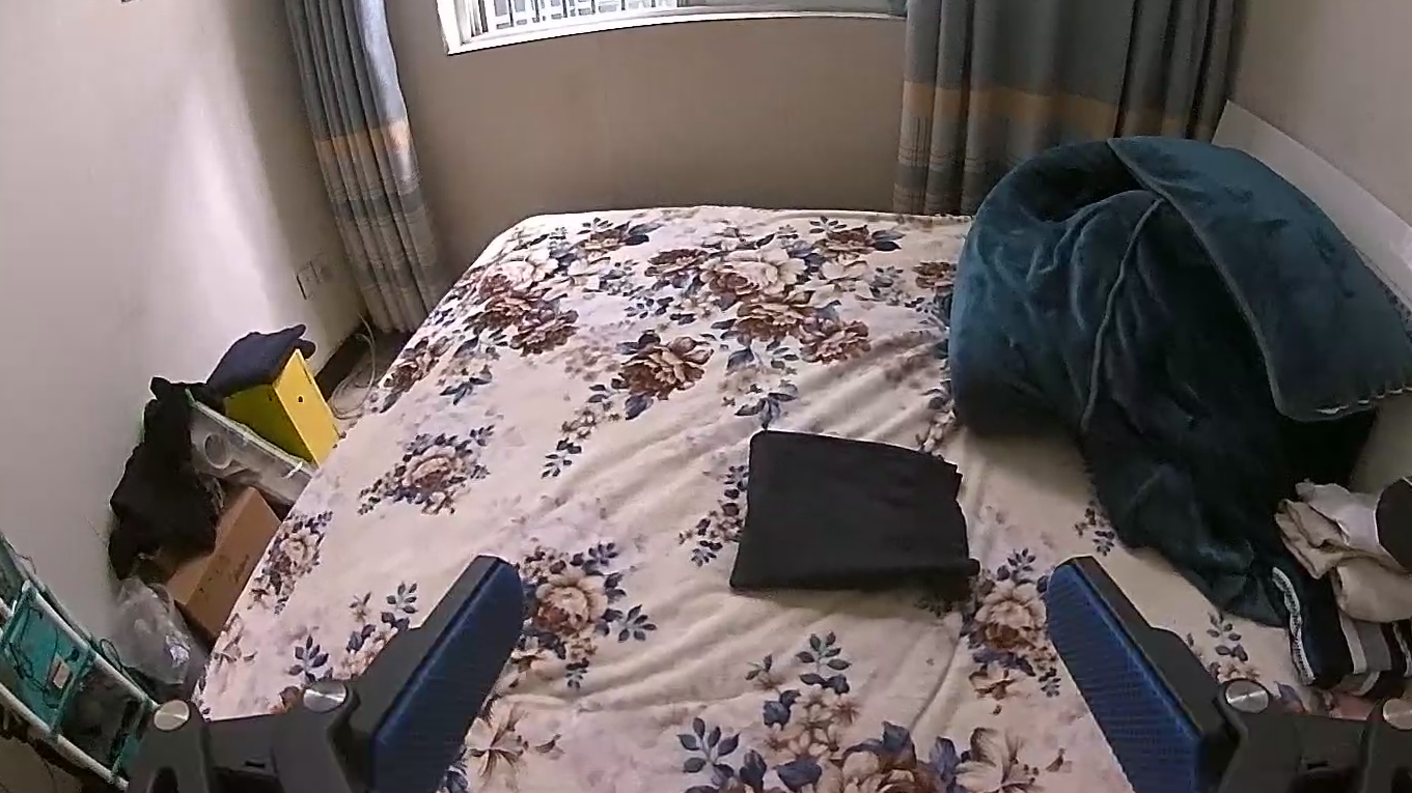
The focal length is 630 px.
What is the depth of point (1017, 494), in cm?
85.7
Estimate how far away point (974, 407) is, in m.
0.93
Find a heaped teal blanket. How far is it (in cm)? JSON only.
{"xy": [1172, 334], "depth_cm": 82.9}
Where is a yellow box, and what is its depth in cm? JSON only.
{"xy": [280, 401], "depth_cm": 120.3}
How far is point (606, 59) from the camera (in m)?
1.57
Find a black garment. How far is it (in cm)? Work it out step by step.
Location: (851, 515)
Edges: (746, 511), (964, 518)
Size in the image = sqrt((964 - 746)^2 + (518 - 511)^2) = 218 px
Real size ≈ 29.6 cm
Distance = focal length * real size / size in the image = 630 * 29.6 / 218 = 85.5 cm
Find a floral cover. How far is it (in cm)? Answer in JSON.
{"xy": [674, 707], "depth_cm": 63.3}
